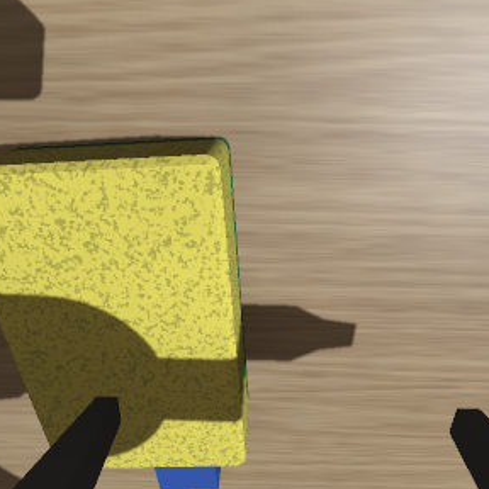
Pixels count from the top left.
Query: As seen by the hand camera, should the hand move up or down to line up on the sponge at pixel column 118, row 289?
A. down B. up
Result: B
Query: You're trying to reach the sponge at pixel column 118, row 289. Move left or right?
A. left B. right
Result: A
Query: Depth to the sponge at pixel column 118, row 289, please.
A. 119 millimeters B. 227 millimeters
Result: A
